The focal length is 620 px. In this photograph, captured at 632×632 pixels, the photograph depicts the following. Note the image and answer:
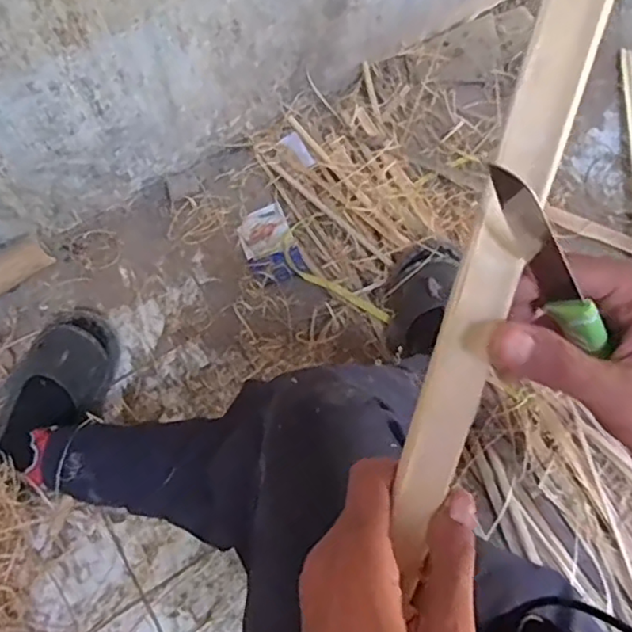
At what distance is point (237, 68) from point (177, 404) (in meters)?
0.576

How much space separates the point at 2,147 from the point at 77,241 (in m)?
0.241

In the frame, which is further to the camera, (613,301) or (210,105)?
(210,105)

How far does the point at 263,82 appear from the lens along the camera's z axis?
1.117m

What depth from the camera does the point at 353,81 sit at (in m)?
1.252

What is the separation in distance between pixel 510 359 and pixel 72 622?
2.696ft

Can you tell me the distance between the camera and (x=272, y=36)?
103.6 cm

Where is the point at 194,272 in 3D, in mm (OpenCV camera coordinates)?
(-216, -77, 1084)

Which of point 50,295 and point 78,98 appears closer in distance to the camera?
point 78,98

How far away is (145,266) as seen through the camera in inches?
42.87

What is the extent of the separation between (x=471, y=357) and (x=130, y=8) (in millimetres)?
778

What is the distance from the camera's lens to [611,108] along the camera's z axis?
4.090 ft

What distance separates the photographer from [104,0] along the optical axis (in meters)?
0.801

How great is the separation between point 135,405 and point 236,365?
0.171m

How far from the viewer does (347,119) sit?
1.190m

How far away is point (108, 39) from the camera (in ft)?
2.792

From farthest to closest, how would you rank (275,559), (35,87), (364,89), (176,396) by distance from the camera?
1. (364,89)
2. (176,396)
3. (35,87)
4. (275,559)

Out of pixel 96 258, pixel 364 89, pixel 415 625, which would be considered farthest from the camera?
pixel 364 89

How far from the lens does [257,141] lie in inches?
45.91

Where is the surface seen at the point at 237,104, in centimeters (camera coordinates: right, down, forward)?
(-14.6, -38.9, 112.4)

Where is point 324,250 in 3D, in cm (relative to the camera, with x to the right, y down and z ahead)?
(1.3, -11.5, 108.4)

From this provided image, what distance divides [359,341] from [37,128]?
59.5cm

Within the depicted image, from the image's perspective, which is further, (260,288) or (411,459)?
(260,288)
